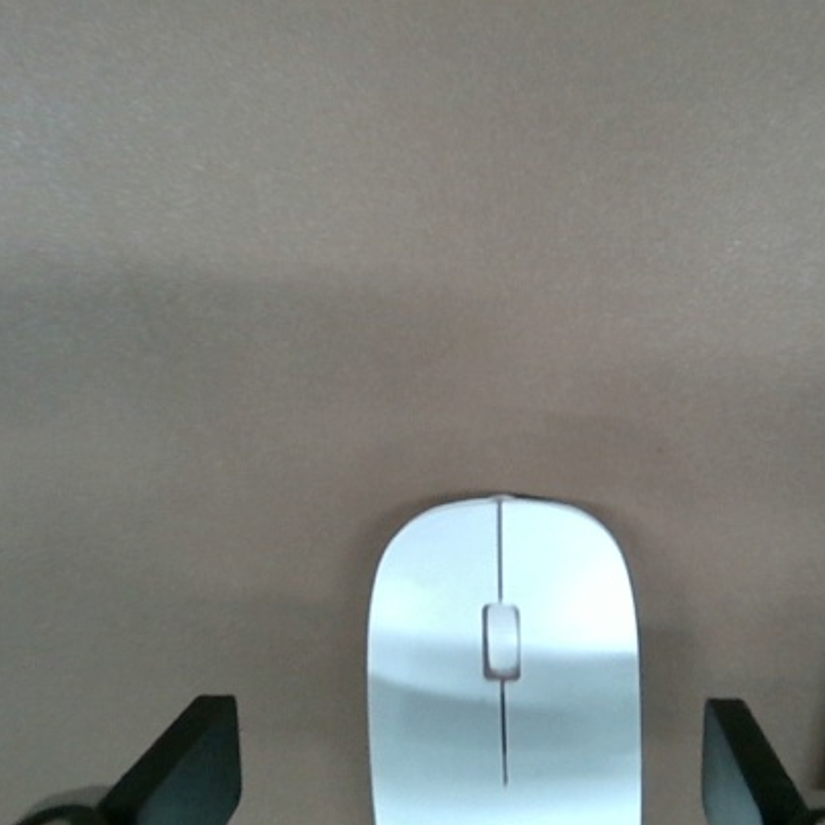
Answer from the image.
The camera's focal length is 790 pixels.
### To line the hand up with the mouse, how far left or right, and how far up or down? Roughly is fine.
Approximately 1 cm to the right and 2 cm up.

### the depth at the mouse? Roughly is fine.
The camera is 15 cm from the mouse.

